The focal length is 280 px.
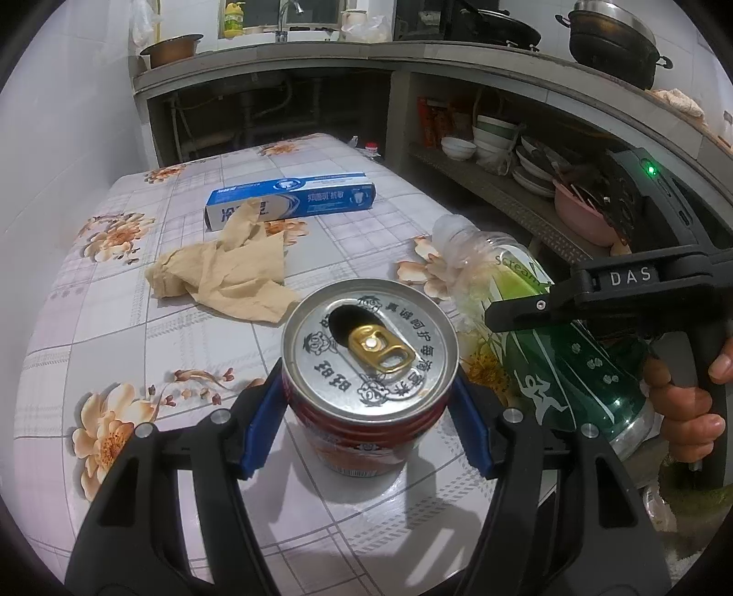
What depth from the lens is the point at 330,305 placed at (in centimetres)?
10.4

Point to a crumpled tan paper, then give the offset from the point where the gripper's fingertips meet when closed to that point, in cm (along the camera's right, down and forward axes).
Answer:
(229, 271), offset (-11.5, -5.3, 8.6)

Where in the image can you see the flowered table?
(115, 321)

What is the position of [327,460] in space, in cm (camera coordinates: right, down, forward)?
(-1.9, 7.8, 11.4)

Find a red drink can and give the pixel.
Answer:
[367,427]

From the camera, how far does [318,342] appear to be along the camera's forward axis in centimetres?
9.6

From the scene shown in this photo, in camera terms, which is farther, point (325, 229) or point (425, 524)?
point (325, 229)

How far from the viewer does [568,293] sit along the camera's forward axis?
0.104 meters

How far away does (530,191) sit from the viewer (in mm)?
723

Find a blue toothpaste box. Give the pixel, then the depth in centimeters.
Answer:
[293,200], 30.1 centimeters

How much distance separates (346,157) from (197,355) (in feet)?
1.433

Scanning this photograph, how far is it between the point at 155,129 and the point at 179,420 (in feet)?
3.873

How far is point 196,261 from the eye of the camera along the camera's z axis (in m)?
0.206

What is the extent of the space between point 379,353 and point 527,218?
741mm

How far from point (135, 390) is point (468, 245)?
267 millimetres

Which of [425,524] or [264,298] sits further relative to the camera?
[264,298]

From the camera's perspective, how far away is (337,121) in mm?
1289

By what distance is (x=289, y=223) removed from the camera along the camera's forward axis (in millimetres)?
306

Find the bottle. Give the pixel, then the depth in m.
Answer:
(541,349), 0.136 m

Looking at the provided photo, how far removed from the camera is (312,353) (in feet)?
0.305

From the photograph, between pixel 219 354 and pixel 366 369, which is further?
pixel 219 354

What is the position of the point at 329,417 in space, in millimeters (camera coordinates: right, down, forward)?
(-12, 38, 79)
